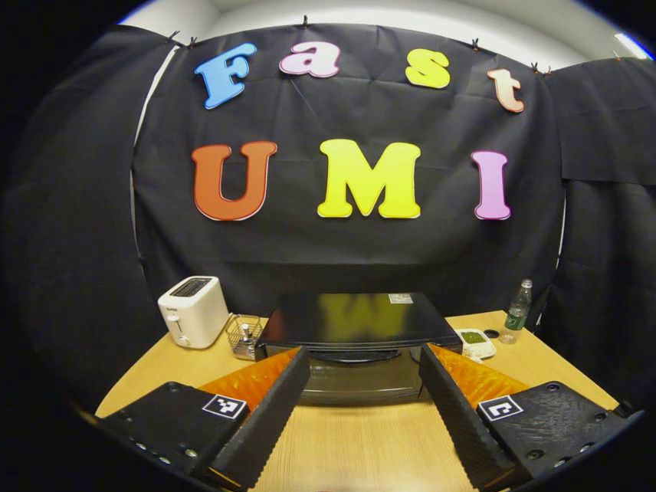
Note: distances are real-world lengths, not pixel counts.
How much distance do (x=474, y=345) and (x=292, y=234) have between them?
65.4 centimetres

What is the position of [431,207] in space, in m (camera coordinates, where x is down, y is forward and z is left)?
(-0.149, 0.756, -0.344)

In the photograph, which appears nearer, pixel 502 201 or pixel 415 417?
pixel 415 417

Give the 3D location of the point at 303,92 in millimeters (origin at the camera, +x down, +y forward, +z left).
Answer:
(-613, 711, 118)

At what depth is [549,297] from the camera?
27.96 inches

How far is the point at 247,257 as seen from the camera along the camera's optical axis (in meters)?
0.800

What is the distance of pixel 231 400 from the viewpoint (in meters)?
0.073

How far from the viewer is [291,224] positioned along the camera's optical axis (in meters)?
0.792

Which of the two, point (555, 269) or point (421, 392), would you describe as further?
point (555, 269)

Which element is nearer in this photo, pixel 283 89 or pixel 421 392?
pixel 421 392

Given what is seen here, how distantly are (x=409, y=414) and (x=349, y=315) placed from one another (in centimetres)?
25.2

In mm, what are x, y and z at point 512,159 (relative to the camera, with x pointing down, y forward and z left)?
(-366, 651, -651)

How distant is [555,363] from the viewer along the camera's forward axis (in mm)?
337

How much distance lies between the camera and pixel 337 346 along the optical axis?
324mm

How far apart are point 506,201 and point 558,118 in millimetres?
595

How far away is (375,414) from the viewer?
1.136 feet

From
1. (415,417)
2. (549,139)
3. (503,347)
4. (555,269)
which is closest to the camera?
(415,417)

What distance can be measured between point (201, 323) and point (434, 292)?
29.07 inches

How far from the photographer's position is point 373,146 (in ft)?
2.514

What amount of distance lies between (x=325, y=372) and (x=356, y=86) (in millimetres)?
959

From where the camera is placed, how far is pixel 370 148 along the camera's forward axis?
76.7 cm

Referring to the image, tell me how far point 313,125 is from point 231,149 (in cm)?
29.7

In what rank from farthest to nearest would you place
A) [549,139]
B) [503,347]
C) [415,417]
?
1. [549,139]
2. [503,347]
3. [415,417]
